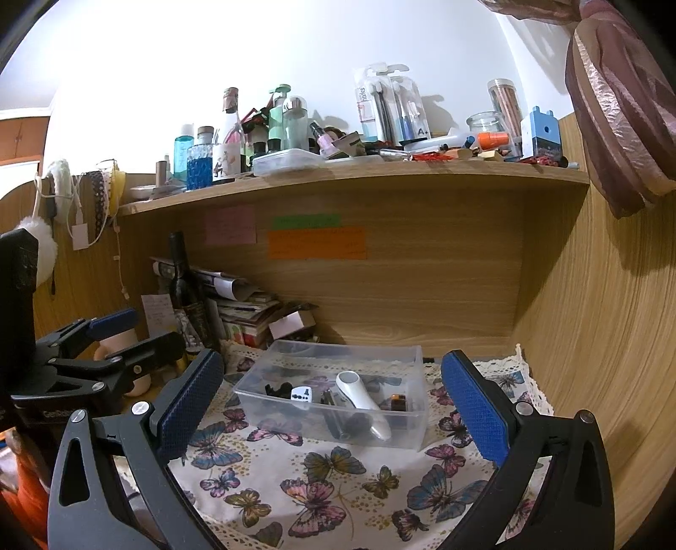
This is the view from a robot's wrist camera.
> Is the orange cap at [397, 402] less than 7.6 inches away from where the picture was taken? (Y/N)
N.
> Is point [341, 417] less than 7 inches away from where the picture was taken? (Y/N)
N.
> Is point [258, 232] less than 16 inches away from where the picture was taken? (Y/N)
N.
